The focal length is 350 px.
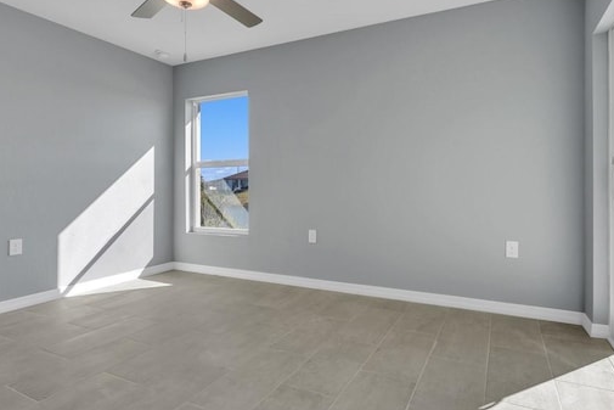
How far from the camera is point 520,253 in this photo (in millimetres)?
2604

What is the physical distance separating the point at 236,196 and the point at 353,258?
157 centimetres

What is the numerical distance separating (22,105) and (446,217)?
363cm

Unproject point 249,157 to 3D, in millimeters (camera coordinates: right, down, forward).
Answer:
(-607, -522, 3859)

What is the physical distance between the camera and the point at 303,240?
3.56 m

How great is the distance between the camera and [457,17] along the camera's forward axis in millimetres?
2726

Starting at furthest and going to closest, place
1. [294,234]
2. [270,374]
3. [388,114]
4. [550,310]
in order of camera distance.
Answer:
[294,234]
[388,114]
[550,310]
[270,374]

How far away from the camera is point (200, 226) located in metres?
4.42

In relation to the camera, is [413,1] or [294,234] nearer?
[413,1]

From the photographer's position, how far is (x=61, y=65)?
328 centimetres

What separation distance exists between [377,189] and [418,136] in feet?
1.90

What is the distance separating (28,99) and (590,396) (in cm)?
432

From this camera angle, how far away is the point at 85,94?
3.48 metres

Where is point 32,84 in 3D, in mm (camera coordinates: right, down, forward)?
(-2318, -1030, 3103)

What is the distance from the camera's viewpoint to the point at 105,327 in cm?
264

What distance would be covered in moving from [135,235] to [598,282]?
13.6 ft

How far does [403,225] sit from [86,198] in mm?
2989

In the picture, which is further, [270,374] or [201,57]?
[201,57]

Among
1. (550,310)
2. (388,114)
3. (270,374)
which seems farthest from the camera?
(388,114)

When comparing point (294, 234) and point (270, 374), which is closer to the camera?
point (270, 374)

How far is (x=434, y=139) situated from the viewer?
2.88 metres

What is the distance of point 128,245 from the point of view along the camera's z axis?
3.94 meters

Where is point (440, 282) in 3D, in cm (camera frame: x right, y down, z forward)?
(111, 63, 290)
